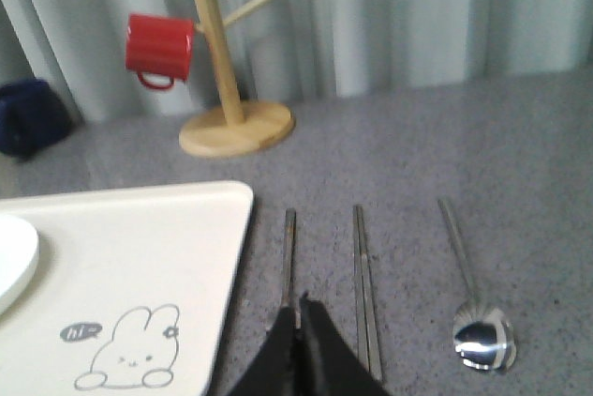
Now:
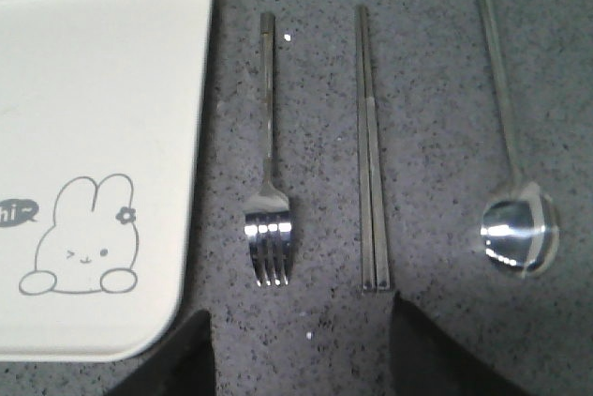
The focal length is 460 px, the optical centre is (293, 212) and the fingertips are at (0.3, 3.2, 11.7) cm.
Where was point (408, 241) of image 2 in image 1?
[397, 349]
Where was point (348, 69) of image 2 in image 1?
[348, 240]
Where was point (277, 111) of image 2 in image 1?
[295, 265]
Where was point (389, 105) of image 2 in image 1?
[378, 260]
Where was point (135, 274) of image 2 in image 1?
[172, 373]
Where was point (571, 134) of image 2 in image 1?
[518, 278]
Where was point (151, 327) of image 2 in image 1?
out of view
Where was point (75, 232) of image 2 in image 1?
[128, 344]
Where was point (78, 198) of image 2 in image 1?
[134, 321]
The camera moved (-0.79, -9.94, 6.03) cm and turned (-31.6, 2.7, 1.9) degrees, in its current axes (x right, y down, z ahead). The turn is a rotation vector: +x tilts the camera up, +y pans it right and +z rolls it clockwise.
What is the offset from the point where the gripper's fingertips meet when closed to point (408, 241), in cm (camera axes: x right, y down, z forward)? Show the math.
Same point in image 1: (397, 349)
Lens distortion: small
With the camera's turn undone = (397, 349) rotated by (31.6, -2.7, -1.9) degrees = (374, 85)
Disparity in y = 85 - 241 = -156 px
Pixels from centre = 85 - 212 = -127 px
Depth = (focal length * move down - pixels from centre * move ahead) / disparity = (460 * (-9.94) - (-127) * 6.03) / (-156) = (-4572.4 - (-765.81)) / (-156) = -3806.59 / (-156) = 24.4 cm
Right of the camera = (x - centre x) * depth / focal length = (408 - 293) * 24.4 / 460 = 6.1 cm
Down from the camera = (y - centre y) * depth / focal length = (241 - 212) * 24.4 / 460 = 1.5 cm
From the fingertips = (right, down, depth) - fingertips = (6.1, 1.5, 24.4) - (0.3, 3.2, 11.7) = (5.8, -1.7, 12.7) cm
Between the fingers? no
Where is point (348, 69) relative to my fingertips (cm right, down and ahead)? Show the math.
Same point in image 1: (348, 240)
Lens distortion: small
With the camera's turn undone = (348, 240) rotated by (31.6, -2.7, -1.9) degrees = (328, -35)
Disparity in y = -35 - 69 = -104 px
Pixels from centre = -35 - 212 = -247 px
Depth = (focal length * move down - pixels from centre * move ahead) / disparity = (460 * (-9.94) - (-247) * 6.03) / (-104) = (-4572.4 - (-1489.41)) / (-104) = -3082.99 / (-104) = 29.6 cm
Right of the camera = (x - centre x) * depth / focal length = (348 - 293) * 29.6 / 460 = 3.5 cm
Down from the camera = (y - centre y) * depth / focal length = (69 - 212) * 29.6 / 460 = -9.2 cm
From the fingertips = (right, down, depth) - fingertips = (3.5, -9.2, 29.6) - (0.3, 3.2, 11.7) = (3.2, -12.4, 17.9) cm
Between the fingers? no
